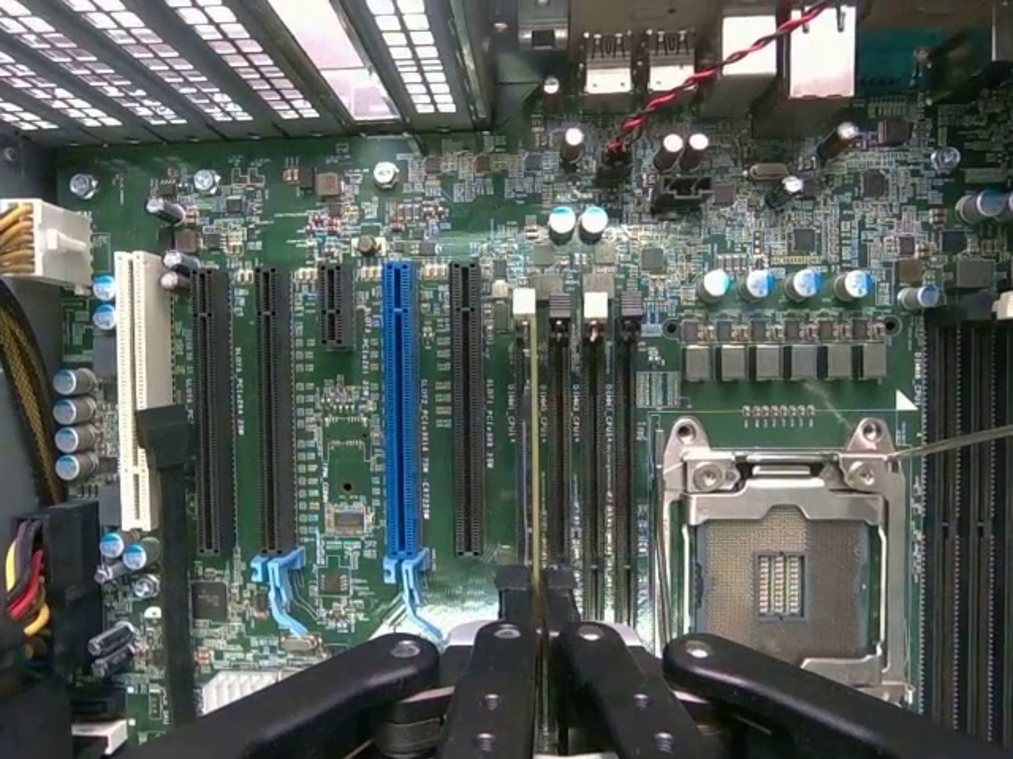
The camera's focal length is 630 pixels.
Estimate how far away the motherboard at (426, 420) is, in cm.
20.0
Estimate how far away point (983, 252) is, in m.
0.187
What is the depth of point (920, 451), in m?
0.172
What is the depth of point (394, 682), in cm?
9.1
